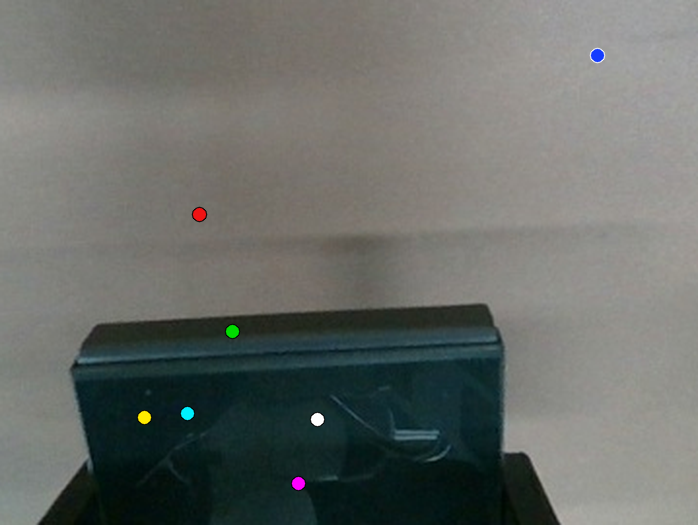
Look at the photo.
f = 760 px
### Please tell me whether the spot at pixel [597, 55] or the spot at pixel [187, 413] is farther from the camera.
From the camera's viewpoint, the farther of the spot at pixel [597, 55] and the spot at pixel [187, 413] is the spot at pixel [597, 55].

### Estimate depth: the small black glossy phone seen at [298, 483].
In camera coordinates, the small black glossy phone seen at [298, 483] has a depth of 131 millimetres.

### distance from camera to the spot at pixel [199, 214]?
The camera is separated from the spot at pixel [199, 214] by 184 millimetres.

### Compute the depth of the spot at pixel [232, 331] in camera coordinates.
From the lens, the spot at pixel [232, 331] is about 129 millimetres away.

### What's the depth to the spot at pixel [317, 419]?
In camera coordinates, the spot at pixel [317, 419] has a depth of 127 millimetres.

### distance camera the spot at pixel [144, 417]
The distance from the camera to the spot at pixel [144, 417] is 126 millimetres.

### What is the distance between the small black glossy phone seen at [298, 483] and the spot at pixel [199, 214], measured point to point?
The distance of the small black glossy phone seen at [298, 483] from the spot at pixel [199, 214] is about 77 millimetres.

